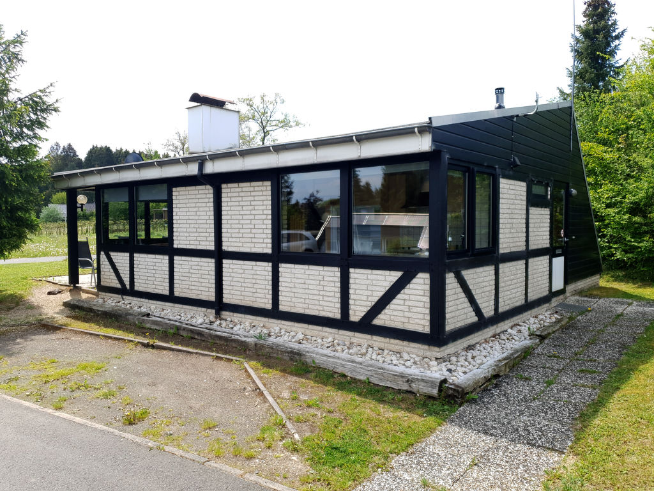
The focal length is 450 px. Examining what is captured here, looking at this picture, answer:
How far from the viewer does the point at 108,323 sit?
8.15 metres

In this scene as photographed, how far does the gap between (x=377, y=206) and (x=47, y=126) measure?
363 inches

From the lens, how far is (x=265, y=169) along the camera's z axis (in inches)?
270

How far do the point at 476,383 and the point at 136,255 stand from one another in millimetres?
7246

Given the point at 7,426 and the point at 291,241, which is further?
the point at 291,241

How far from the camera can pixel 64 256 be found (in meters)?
19.2

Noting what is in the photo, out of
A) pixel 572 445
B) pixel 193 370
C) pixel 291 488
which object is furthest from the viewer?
pixel 193 370

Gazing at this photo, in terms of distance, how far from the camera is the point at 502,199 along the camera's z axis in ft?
22.6

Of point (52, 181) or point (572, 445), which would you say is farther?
point (52, 181)

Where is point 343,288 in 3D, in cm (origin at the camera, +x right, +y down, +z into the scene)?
(23, 60, 620)

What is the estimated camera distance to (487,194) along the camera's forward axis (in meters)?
6.54

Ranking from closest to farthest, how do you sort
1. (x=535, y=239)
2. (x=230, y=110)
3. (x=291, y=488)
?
(x=291, y=488)
(x=535, y=239)
(x=230, y=110)

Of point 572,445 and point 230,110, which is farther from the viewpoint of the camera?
point 230,110

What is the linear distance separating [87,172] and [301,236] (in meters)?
5.68

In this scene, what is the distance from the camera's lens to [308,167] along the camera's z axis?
6516 mm

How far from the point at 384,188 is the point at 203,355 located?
3.34 meters

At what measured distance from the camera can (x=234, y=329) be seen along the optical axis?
7184mm

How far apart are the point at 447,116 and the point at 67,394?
522 centimetres

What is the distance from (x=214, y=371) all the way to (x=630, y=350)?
5.60m

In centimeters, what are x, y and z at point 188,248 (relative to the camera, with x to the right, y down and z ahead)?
(-256, 5, 830)

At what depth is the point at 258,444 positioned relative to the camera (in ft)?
12.2

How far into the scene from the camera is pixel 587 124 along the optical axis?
16.0m

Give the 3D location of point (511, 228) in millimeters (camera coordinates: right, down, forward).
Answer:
(2931, -269, 7145)
